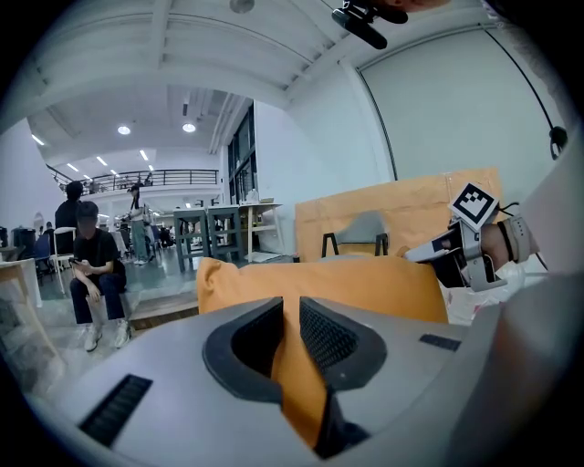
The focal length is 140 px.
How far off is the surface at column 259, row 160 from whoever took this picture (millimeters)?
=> Approx. 2674 millimeters.
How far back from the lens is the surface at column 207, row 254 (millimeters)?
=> Approx. 1572 millimeters.
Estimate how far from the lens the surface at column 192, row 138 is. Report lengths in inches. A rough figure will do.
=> Approx. 199 inches.
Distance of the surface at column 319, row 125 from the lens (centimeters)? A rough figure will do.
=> Approx. 142 centimeters.
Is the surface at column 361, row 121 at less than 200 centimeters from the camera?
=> Yes.
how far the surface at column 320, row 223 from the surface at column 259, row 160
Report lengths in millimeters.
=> Approx. 2062 millimeters.
